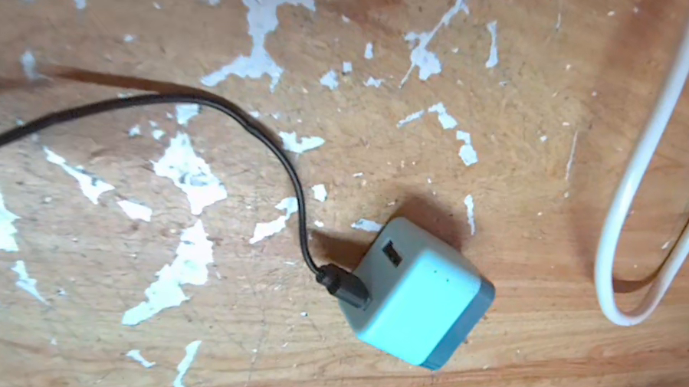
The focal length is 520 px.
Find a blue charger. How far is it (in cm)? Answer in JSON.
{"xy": [430, 291], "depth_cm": 18.0}
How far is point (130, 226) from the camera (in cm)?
14.9
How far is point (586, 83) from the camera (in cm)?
20.2
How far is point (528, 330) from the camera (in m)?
0.27
